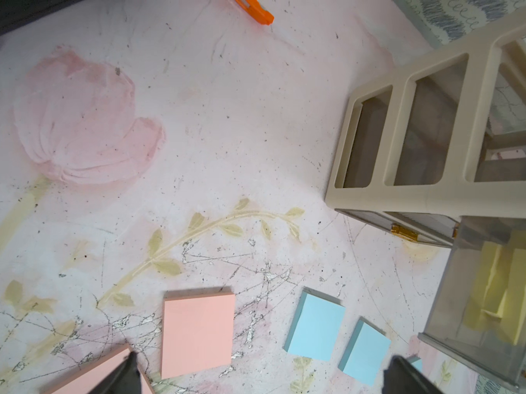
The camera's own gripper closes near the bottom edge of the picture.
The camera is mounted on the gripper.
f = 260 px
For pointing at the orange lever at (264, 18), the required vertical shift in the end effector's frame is up.
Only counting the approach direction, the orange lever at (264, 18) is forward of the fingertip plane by 28 centimeters.
